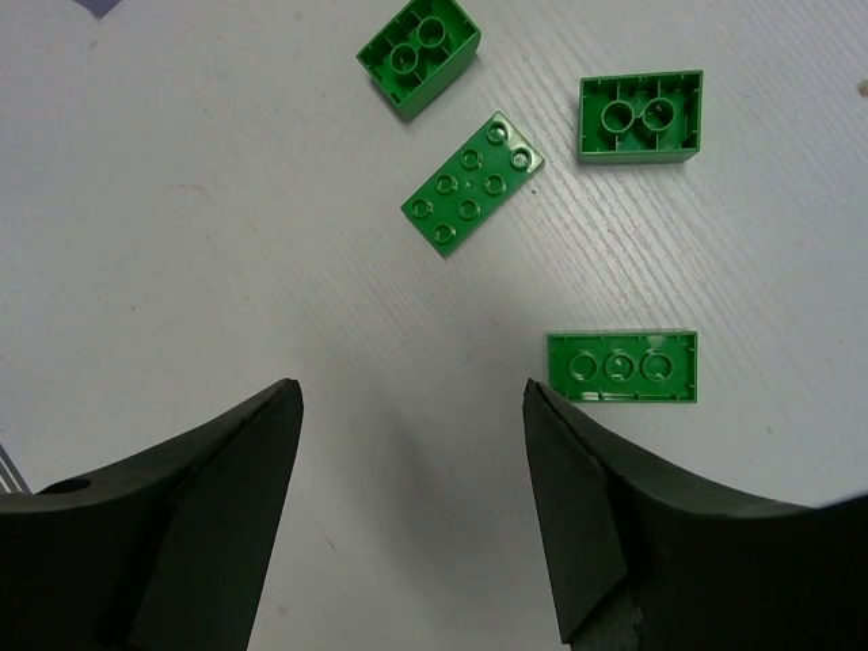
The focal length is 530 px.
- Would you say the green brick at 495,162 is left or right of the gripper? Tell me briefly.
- right
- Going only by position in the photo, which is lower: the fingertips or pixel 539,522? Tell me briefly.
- Pixel 539,522 is lower in the photo.
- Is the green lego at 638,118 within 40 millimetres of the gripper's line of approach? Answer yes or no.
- No.
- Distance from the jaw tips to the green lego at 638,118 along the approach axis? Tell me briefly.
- I'd say 124 millimetres.
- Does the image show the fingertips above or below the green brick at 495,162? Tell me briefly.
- The fingertips appear below the green brick at 495,162 in the image.
